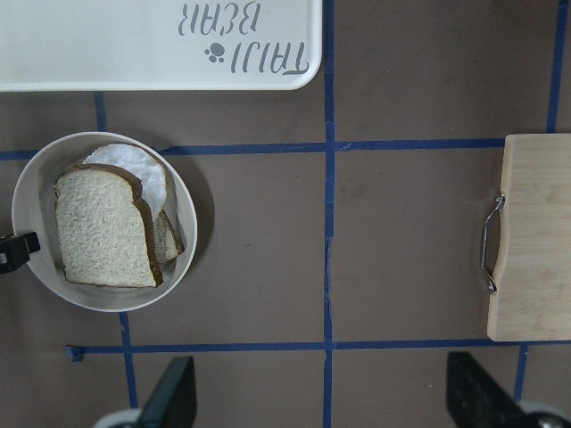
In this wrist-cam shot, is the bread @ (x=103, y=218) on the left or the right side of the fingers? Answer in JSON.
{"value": "left"}
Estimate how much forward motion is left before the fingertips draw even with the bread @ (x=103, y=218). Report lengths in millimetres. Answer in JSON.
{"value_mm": 277}
